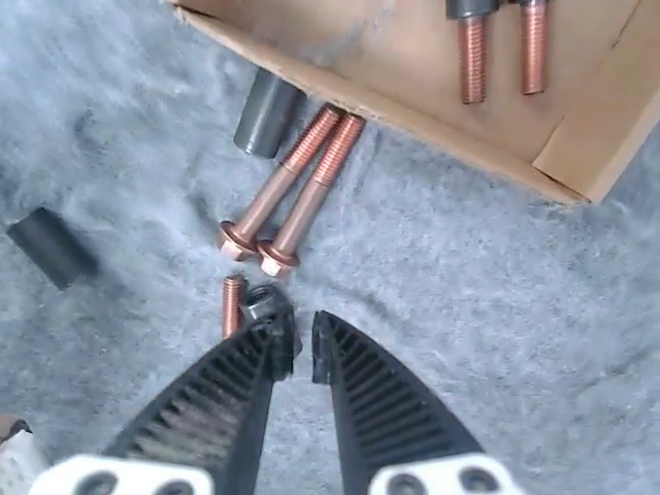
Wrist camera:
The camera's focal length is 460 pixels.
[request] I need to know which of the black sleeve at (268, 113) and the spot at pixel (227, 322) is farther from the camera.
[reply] The spot at pixel (227, 322).
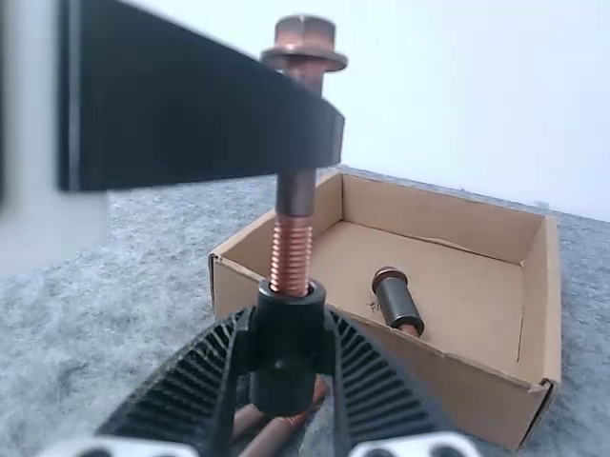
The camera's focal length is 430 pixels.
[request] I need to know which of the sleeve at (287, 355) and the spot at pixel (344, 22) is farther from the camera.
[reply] The spot at pixel (344, 22).
